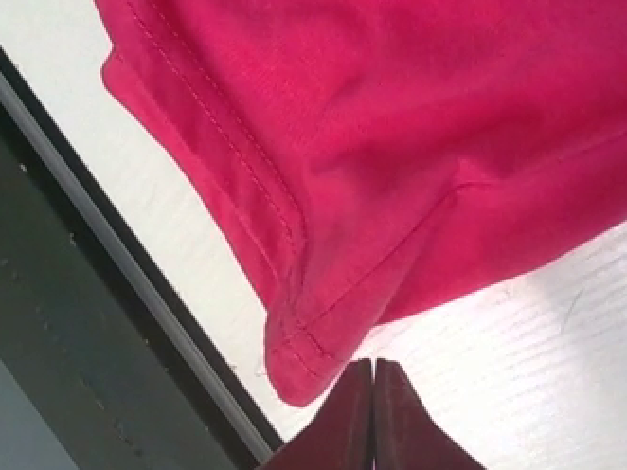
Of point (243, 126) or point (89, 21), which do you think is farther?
point (89, 21)

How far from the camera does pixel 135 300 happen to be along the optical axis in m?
0.338

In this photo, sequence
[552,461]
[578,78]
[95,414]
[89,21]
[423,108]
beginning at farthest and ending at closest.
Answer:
[95,414]
[89,21]
[552,461]
[423,108]
[578,78]

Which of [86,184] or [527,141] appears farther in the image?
[86,184]

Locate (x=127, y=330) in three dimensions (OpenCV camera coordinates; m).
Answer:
(-0.084, 0.043, 0.341)

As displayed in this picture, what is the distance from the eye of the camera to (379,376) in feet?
0.446

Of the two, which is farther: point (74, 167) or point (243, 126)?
point (74, 167)

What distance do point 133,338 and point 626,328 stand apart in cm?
22.3

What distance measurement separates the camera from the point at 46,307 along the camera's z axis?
0.376 metres

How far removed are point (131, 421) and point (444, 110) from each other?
247 mm

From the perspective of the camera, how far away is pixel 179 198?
29.0 centimetres

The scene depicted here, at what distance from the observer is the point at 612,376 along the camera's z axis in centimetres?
20.1

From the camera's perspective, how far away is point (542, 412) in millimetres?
221

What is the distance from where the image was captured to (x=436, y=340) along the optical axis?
0.772 ft

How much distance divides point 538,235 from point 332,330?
6.9cm

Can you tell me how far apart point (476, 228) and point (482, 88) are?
0.120 ft

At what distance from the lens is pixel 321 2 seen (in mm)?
207

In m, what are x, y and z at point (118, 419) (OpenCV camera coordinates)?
(-0.097, 0.092, 0.371)

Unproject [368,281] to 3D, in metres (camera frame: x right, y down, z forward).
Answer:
(0.016, 0.013, 0.208)

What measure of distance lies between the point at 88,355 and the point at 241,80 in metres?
0.192

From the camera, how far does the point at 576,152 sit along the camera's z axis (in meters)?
0.173

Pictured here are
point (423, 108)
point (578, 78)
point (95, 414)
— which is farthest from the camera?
point (95, 414)

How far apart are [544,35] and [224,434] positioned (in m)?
0.229
